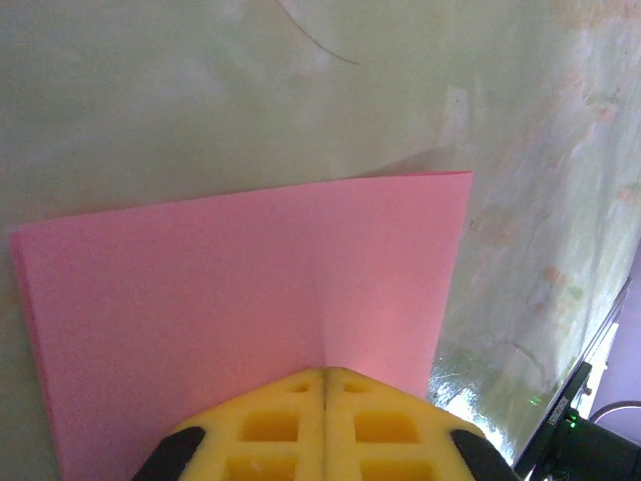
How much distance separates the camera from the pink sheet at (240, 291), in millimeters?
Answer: Its depth is about 70 millimeters.
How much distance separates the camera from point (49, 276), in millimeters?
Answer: Its depth is about 48 millimeters.
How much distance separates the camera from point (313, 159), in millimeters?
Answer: Its depth is about 74 millimeters.
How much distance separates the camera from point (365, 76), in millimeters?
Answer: Its depth is about 77 millimeters.
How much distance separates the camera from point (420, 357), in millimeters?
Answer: Its depth is about 128 millimeters.
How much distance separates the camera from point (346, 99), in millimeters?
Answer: Its depth is about 75 millimeters.
